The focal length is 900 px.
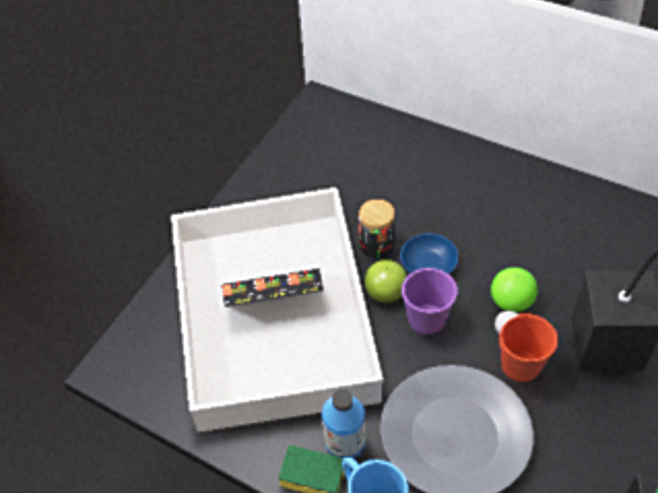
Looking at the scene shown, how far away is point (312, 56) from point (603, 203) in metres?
0.638

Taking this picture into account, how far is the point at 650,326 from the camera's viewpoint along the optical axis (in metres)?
1.365

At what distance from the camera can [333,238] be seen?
1.656 metres

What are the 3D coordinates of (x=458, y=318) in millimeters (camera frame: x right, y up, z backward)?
(218, -122, -1541)

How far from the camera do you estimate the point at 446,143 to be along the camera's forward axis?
1792mm

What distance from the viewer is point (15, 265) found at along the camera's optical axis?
254.3 centimetres

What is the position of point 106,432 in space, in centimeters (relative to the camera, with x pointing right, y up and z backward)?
(-55.8, -46.6, -220.0)

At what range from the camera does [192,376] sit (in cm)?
143.2

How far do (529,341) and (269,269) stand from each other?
46.4cm

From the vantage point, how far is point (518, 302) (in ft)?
4.923

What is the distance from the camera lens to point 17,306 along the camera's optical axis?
245.1 cm

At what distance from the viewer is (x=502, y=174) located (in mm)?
1736

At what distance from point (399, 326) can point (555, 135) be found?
1.556 feet

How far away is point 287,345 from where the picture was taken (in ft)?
4.979

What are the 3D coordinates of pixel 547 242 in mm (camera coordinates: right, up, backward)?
(382, 6, -1632)

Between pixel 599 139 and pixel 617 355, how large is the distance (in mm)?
423
